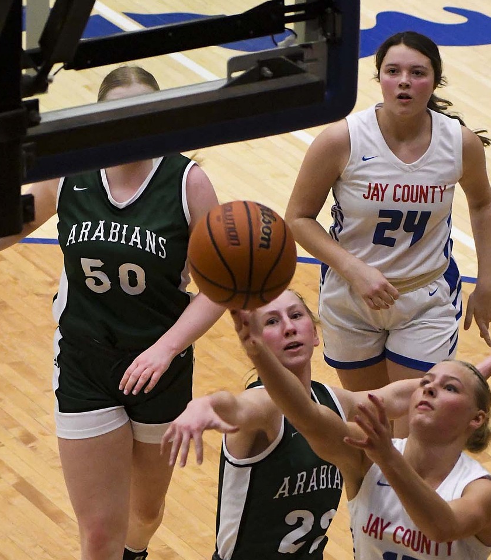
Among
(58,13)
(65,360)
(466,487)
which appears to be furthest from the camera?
(65,360)

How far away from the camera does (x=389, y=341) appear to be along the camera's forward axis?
1108 centimetres

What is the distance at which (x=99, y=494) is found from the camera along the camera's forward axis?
382 inches

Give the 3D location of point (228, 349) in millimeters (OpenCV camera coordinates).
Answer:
(-79, 330, 14389)

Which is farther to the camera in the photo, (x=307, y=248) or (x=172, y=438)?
(x=307, y=248)

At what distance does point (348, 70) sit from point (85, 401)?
7.78ft

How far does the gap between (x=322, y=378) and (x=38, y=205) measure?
429 cm

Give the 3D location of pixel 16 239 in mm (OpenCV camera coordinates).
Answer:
(-679, -121, 8963)

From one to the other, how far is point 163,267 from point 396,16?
11541 mm

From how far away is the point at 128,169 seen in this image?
9.69 metres

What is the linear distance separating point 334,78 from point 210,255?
22.0 inches

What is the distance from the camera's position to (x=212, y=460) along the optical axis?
41.9ft

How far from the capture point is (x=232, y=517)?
8.59 metres

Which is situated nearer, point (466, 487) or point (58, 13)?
point (58, 13)

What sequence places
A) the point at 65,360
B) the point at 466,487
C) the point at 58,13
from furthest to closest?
1. the point at 65,360
2. the point at 466,487
3. the point at 58,13

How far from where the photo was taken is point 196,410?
25.0ft

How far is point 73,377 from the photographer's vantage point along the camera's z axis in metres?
9.81

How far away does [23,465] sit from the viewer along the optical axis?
41.0ft

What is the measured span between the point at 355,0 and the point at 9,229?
145 centimetres

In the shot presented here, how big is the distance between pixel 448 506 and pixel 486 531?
0.56 m

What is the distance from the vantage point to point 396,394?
30.2 feet

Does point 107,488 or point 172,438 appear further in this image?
point 107,488

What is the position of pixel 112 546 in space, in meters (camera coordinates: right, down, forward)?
(-0.43, 0.87, 9.79)
